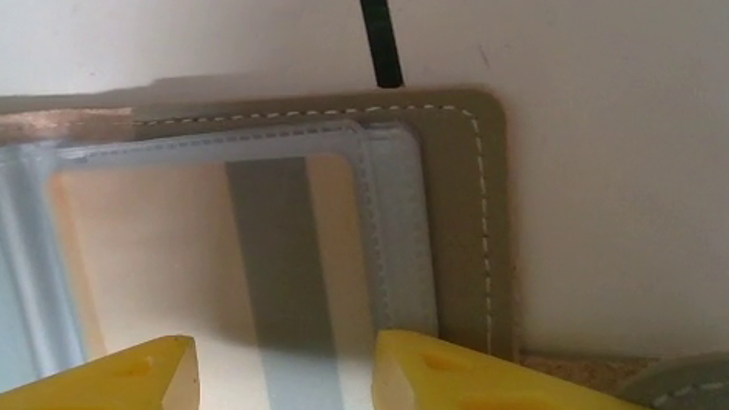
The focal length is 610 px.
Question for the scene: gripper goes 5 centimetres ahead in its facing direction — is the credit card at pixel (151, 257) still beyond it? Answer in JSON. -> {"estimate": false}
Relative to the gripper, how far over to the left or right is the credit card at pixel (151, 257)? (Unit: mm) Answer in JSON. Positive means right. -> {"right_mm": -24}
